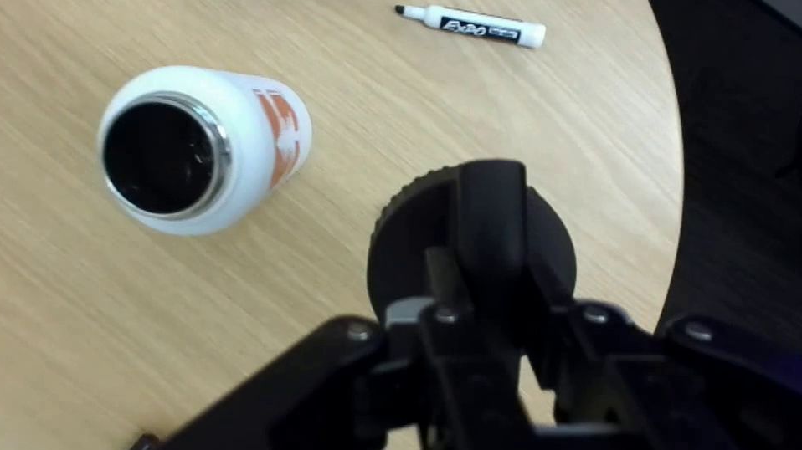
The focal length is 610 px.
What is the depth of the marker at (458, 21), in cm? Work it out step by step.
Actual span ≈ 11.7 cm
Opposite edges: (397, 11), (544, 37)
Apparent span = sqrt((544 - 397)^2 + (37 - 11)^2) = 149 px
Distance from the camera = focal length * actual span / apparent span = 610 * 11.7 / 149 = 47.9 cm
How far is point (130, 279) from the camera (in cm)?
54.6
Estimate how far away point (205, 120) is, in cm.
27.8
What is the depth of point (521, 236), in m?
0.16
